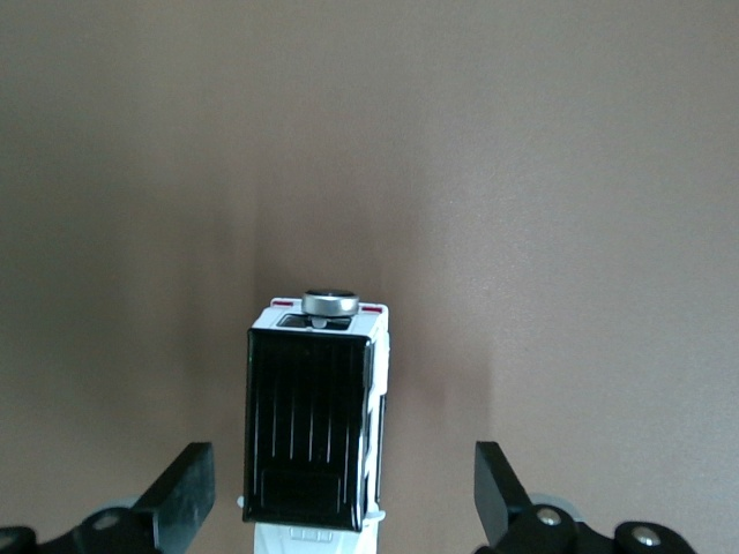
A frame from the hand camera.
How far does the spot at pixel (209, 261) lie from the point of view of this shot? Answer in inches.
about 7.8 inches
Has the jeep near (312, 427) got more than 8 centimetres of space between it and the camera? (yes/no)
yes
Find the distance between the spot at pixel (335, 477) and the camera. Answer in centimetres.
about 14.9 centimetres
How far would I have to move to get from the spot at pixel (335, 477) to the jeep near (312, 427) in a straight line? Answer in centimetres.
about 1.9 centimetres
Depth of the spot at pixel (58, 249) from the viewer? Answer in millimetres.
about 201 millimetres
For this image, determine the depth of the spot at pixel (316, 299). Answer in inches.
about 6.2 inches
